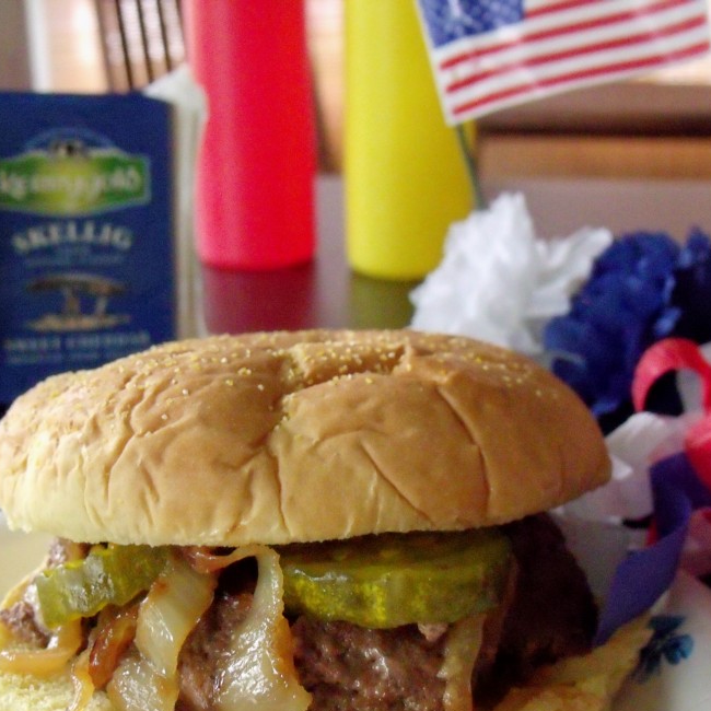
Q1. Has the top bun @ (294,442) got more than 48 centimeters of space between it and the camera? (yes/no)
A1. No.

Q2. Which of these two is further from the camera: the blue cheese package @ (53,231), the sliced pickle @ (398,578)? Use a full sentence.
A2. Looking at the blue cheese package @ (53,231) and the sliced pickle @ (398,578), the one further back is the blue cheese package.

Q3. How distant is the spot at (222,239) from the top bun @ (294,442)? Measure in centimeters. Use a full sentence.
A3. The top bun @ (294,442) and the spot at (222,239) are 32 centimeters apart.

Q4. Range to the beef patty? Measure in centimeters. Use a full sentence.
A4. The depth of the beef patty is 27 centimeters.

Q5. closer one? the spot at (178,625) / the spot at (524,329)
Use a full sentence.
A5. Of the spot at (178,625) and the spot at (524,329), the one in front from the camera's view is the spot at (178,625).

Q6. What's the camera's distance to the spot at (371,41)? Measure in centimeters. Use a full sentence.
A6. The estimated depth of the spot at (371,41) from the camera is 51 centimeters.

Q7. What's the z-distance of the spot at (222,239) from the camera? Measure in centimeters. Use a full sentence.
A7. The distance between the lens and the spot at (222,239) is 58 centimeters.

